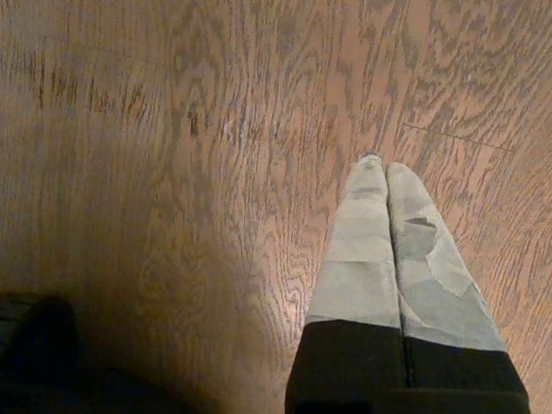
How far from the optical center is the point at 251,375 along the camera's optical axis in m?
0.627

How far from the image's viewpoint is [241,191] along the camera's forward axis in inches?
21.41

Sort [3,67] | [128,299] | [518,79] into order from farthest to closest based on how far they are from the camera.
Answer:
[128,299] → [3,67] → [518,79]

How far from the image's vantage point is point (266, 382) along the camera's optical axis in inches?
24.71

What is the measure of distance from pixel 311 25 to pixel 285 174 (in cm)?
16.8

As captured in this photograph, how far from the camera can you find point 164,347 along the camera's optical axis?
630 millimetres

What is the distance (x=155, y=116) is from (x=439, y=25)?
33.1cm

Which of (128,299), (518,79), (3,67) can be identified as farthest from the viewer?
(128,299)

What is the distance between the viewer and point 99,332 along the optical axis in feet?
2.086

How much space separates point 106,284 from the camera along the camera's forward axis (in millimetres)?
609

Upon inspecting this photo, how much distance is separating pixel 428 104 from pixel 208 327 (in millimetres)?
399

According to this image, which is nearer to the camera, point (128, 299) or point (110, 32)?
point (110, 32)

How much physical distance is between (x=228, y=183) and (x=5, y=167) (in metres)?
0.265

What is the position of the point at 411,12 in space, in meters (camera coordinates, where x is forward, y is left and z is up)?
(0.451, -0.144, 0.207)

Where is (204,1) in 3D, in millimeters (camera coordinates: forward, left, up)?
(479, 73, 217)

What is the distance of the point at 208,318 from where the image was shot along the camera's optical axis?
23.89 inches

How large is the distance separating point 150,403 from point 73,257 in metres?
0.208

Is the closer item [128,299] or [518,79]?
[518,79]

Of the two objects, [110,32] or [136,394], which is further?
[136,394]

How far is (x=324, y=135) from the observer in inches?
20.00

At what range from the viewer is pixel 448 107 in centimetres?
47.7

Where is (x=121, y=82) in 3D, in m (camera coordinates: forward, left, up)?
(0.520, 0.168, 0.139)

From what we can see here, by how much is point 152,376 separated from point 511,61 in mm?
611
